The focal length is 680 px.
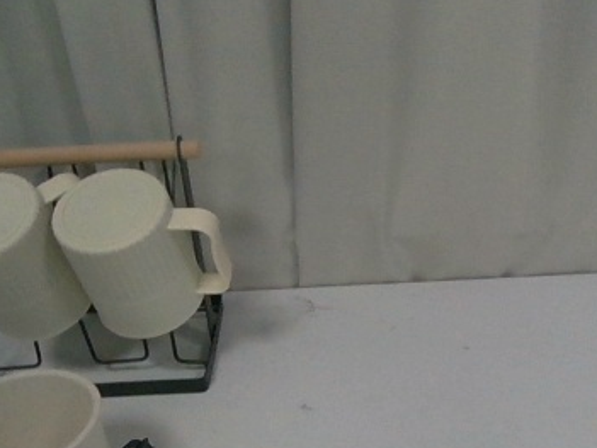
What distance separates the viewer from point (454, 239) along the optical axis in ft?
1.991

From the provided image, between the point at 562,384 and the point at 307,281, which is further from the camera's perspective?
the point at 307,281

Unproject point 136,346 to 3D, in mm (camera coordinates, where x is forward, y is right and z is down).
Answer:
(550, -130, 99)

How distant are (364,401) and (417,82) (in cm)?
24.6

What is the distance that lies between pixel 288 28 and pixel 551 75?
0.676ft

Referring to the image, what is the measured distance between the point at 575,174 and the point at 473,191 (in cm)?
8.8

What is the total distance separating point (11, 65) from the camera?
0.542 metres

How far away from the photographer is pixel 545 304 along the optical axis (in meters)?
0.593

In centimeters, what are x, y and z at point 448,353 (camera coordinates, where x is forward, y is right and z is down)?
(53.7, 12.2, 10.5)

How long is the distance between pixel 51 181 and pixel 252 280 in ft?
0.716

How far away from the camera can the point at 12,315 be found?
47.1 cm

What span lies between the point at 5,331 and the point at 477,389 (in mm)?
346

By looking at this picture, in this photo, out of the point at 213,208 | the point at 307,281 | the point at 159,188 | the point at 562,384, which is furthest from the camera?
the point at 307,281

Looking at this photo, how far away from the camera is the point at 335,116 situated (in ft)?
1.774

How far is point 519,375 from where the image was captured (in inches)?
19.86

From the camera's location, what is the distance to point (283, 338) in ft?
1.878

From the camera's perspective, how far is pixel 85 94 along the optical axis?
0.541 meters

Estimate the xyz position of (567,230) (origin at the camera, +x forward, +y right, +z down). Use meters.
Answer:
(0.602, 0.245, 0.006)

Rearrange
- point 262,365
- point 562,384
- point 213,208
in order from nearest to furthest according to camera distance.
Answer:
point 562,384 < point 262,365 < point 213,208

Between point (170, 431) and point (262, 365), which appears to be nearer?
point (170, 431)

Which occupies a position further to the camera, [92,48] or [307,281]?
[307,281]

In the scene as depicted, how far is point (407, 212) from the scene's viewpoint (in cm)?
59.0

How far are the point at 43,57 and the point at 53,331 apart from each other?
0.209m
